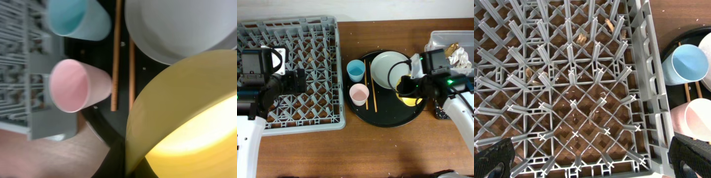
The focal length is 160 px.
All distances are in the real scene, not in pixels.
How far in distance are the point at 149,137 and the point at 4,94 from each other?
0.488 metres

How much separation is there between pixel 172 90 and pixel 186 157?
3.57 inches

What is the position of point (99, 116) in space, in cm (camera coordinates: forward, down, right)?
(31.4, 5.3, -3.6)

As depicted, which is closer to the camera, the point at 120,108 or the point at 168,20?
the point at 168,20

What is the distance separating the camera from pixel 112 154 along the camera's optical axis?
2.85 inches

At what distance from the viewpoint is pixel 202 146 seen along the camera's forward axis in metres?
0.135

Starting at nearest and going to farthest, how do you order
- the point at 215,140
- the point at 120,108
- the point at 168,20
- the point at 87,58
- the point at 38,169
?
the point at 215,140
the point at 168,20
the point at 120,108
the point at 87,58
the point at 38,169

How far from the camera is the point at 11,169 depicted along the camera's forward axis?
0.463 metres

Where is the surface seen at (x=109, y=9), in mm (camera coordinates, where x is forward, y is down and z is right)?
(294, -146, -16)

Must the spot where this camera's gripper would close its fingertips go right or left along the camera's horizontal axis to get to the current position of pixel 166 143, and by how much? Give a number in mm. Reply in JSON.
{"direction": "right", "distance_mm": 37}

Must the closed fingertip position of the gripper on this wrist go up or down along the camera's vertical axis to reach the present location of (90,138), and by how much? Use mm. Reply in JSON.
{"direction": "down", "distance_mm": 67}

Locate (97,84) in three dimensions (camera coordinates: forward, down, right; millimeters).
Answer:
(240, -7, -32)

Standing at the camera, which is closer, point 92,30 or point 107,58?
point 92,30

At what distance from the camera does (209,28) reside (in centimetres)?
22.1

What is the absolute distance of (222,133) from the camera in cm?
13.1

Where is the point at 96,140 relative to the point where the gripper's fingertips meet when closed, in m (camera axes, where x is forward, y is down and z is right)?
(0.231, 0.069, -0.049)

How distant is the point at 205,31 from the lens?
0.733 feet

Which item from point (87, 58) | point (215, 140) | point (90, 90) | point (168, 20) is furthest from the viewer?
point (87, 58)

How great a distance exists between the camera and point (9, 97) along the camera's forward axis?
429 mm

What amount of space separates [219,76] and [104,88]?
217mm

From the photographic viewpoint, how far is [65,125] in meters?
0.319

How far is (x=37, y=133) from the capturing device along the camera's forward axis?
27.1cm

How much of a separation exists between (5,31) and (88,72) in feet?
1.118

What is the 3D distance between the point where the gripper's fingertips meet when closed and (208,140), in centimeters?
8.4

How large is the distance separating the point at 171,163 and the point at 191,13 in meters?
0.209

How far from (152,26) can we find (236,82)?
0.745 ft

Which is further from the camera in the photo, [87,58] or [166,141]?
[87,58]
